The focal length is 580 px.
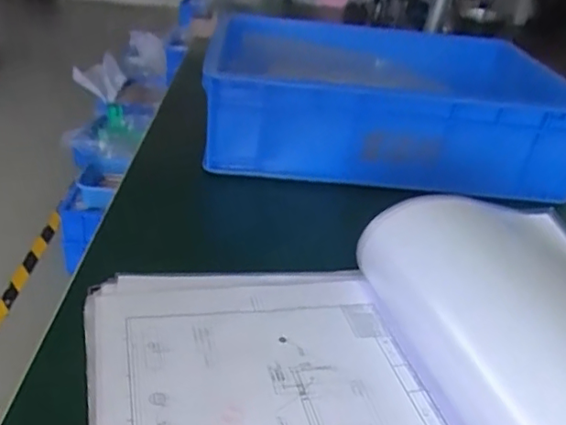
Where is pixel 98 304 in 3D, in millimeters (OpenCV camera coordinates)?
(-128, 64, 395)

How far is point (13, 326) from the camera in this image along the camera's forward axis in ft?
4.186

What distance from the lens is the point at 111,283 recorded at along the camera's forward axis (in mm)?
413

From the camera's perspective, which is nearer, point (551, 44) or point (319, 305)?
point (319, 305)

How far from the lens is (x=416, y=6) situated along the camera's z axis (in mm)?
1121

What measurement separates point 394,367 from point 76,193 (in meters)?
1.118

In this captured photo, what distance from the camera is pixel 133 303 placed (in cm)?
39.5

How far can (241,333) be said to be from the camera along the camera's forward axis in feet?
1.272

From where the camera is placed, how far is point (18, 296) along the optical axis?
1356mm

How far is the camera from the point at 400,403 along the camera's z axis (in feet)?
1.159

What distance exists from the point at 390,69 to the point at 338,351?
482 mm

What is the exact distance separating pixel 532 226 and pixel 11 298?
1.256 meters

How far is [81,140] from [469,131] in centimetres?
137.6

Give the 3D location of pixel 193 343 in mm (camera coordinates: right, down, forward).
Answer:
(-57, 84, 369)

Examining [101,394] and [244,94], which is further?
[244,94]

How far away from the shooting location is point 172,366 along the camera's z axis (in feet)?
1.153

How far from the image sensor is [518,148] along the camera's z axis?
602 millimetres

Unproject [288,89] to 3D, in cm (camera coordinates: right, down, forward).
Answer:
(0.5, -11.3, 54.3)

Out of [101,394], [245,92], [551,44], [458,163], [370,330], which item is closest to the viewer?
[101,394]

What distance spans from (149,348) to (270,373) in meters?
0.078

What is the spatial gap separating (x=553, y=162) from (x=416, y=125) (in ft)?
0.482

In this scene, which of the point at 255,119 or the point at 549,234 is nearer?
the point at 549,234

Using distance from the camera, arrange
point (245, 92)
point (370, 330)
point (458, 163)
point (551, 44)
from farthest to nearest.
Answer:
point (551, 44)
point (458, 163)
point (245, 92)
point (370, 330)
